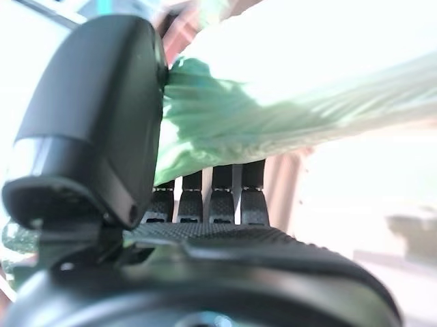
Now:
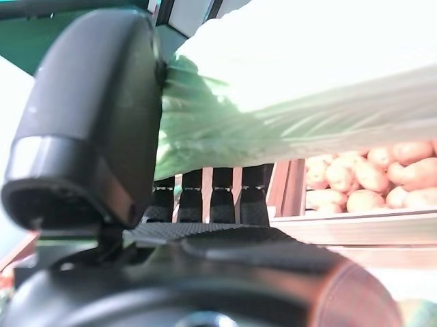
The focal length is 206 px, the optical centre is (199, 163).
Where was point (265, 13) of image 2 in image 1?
out of view
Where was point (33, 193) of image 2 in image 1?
on the gripper
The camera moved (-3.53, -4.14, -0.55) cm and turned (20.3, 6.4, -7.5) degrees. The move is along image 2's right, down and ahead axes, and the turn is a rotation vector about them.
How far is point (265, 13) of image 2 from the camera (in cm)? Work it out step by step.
Match in image 1: out of view, so can't triangulate
Depth by eye ≈ 8.5 cm
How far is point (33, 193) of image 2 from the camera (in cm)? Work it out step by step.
Match in image 1: it moves with the camera, so can't triangulate
Depth by eye ≈ 4.3 cm
